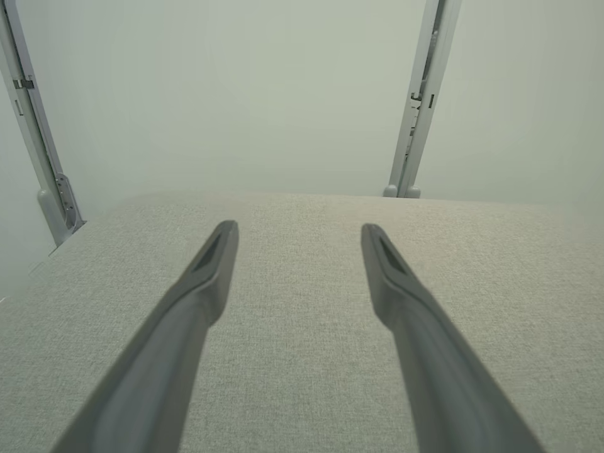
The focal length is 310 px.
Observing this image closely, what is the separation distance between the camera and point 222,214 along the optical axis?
1.492 feet

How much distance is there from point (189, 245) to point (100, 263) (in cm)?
10.4

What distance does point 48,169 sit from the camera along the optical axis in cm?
78.5

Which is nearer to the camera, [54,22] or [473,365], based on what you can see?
[473,365]

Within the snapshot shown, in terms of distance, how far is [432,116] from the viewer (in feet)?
2.708

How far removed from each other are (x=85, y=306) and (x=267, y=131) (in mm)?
645

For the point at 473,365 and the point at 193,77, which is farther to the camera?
the point at 193,77

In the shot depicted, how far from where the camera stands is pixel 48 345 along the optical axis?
0.260 meters

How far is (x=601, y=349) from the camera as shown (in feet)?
0.947

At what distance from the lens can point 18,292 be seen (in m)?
0.326

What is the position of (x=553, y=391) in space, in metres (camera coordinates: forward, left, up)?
(0.254, -0.207, -0.136)

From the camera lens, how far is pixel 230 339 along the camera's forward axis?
27.4 centimetres

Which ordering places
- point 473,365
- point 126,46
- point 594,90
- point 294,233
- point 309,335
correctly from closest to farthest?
point 473,365
point 309,335
point 294,233
point 126,46
point 594,90

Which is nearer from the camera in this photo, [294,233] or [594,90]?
[294,233]

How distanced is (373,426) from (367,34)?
2.585 feet

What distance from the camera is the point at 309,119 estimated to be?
2.685 ft

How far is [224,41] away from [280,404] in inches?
30.43

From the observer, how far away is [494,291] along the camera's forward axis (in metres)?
0.343

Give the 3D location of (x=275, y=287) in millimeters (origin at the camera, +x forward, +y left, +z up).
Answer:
(328, 28, -64)

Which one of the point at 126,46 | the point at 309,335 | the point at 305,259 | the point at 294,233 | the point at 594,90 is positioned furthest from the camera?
the point at 594,90

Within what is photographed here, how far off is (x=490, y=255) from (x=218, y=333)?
0.344m

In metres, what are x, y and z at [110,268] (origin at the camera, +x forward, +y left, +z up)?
(0.347, 0.221, -0.049)

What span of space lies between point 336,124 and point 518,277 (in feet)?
1.948
